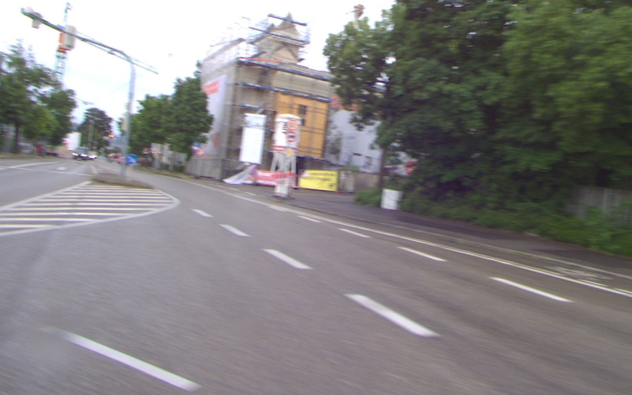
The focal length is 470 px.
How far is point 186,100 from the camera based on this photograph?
44.5 meters

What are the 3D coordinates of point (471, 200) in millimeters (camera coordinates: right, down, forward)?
(6916, 111, 20728)

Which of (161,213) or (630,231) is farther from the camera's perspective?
(630,231)

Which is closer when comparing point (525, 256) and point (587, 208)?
point (525, 256)

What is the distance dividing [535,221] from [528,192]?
1.43m

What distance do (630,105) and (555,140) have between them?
3637 mm

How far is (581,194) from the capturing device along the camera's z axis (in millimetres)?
17813

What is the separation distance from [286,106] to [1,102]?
957 inches

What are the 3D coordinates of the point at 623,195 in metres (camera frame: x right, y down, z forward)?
(10.79, -0.08, 16.23)

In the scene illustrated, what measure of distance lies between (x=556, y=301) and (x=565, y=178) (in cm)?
1091

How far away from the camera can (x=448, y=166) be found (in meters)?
23.4

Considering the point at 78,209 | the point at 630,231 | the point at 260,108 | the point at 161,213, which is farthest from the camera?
the point at 260,108

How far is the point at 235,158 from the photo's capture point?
48297 mm

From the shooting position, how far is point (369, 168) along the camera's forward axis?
172 ft

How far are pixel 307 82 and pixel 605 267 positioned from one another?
4050 cm

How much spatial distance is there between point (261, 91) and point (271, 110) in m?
2.05

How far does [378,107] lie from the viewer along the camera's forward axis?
26176 mm

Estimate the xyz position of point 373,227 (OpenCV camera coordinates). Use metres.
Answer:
(2.02, 1.02, 16.50)

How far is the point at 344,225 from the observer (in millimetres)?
16207

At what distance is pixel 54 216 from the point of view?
9646mm

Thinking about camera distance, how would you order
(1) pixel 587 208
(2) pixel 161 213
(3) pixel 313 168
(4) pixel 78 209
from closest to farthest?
(4) pixel 78 209
(2) pixel 161 213
(1) pixel 587 208
(3) pixel 313 168

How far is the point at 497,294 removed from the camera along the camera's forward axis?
303 inches

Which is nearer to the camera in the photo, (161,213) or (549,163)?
(161,213)
